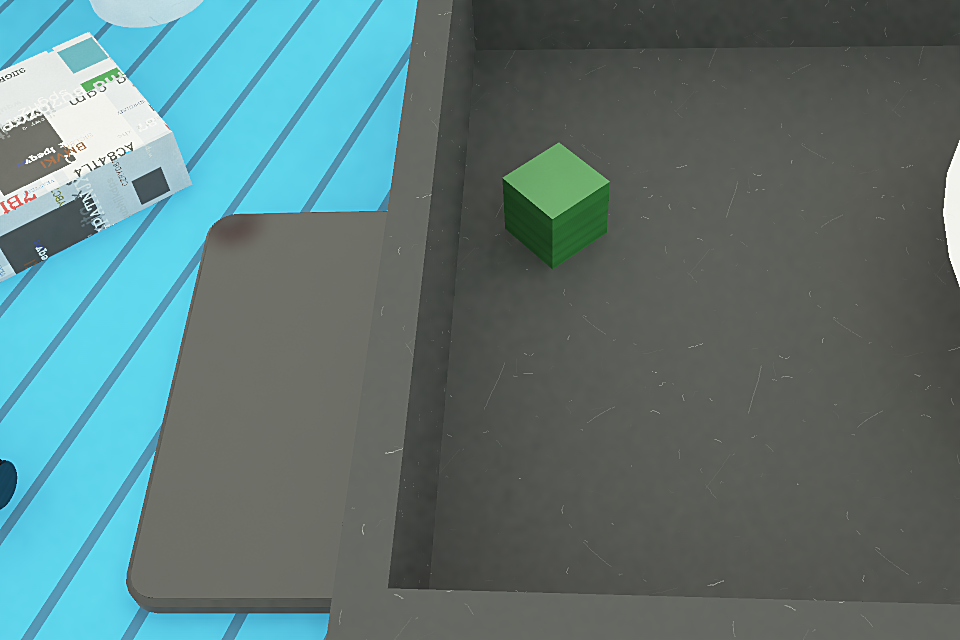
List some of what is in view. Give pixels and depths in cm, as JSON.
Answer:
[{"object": "cube", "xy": [556, 205], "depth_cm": 37.0}]

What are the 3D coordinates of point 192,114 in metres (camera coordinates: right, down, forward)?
(-0.121, -0.086, 0.453)

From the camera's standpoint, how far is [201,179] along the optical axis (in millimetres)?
429

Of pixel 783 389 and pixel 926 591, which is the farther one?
pixel 783 389

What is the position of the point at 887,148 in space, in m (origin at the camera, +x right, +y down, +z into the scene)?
(0.156, -0.066, 0.414)

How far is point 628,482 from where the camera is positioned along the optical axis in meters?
0.333

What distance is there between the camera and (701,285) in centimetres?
37.9

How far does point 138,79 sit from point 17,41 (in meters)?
0.069

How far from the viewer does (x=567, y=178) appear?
37.7 cm

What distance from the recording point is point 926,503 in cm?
32.4

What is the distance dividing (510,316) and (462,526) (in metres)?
0.081

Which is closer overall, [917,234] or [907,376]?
[907,376]

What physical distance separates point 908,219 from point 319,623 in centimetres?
25.0

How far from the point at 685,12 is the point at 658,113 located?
46 mm

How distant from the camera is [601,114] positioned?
1.426 feet

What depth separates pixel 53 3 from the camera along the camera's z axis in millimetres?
506

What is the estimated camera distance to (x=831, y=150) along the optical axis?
41.5 centimetres

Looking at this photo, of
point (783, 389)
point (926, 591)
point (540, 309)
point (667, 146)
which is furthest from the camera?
point (667, 146)
